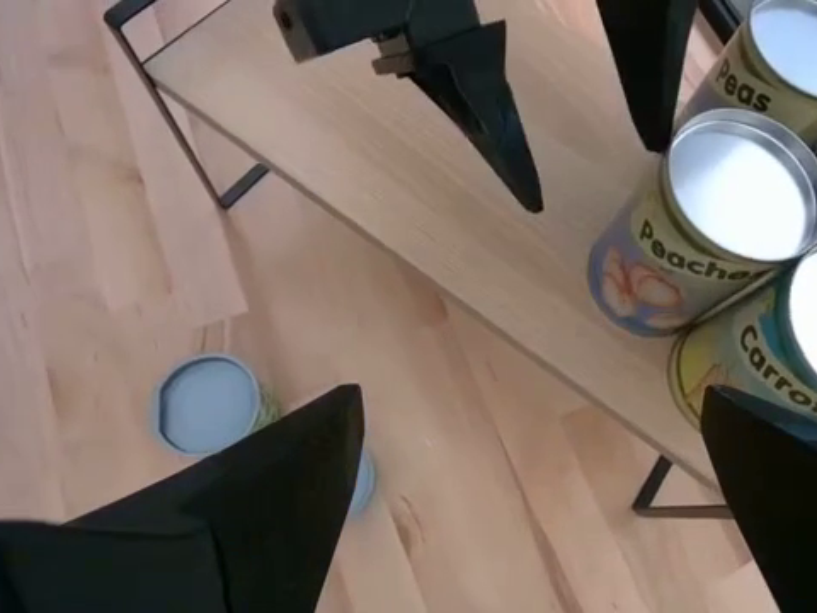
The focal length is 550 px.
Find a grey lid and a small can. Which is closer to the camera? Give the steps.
Grey lid: at (208, 392), depth: about 34.3 cm
Small can: at (802, 67), depth: about 24.0 cm
Depths: 24.0 < 34.3
Closer to the camera: small can
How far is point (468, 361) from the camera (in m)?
0.427
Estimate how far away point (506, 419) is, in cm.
41.6
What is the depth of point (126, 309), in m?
0.403
